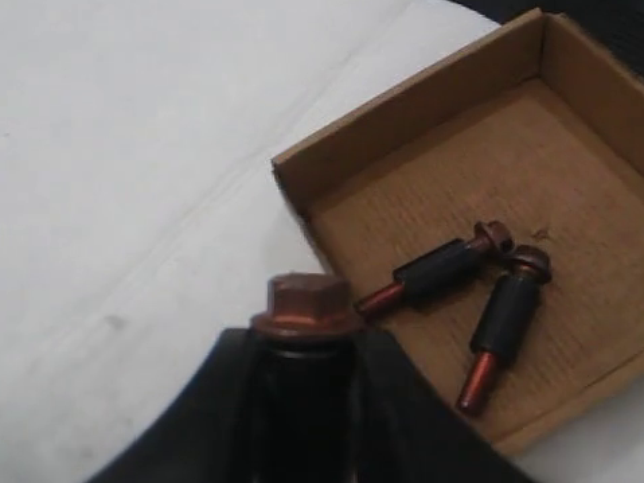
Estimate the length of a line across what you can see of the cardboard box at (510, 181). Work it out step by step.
Physical size ≈ 15.8 cm
Opposite edges: (438, 63), (632, 378)
Size in pixels = sqrt((632 - 438)^2 + (378 - 63)^2) = 370 px
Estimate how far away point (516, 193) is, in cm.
31.7
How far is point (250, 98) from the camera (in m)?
0.372
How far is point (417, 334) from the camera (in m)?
0.289
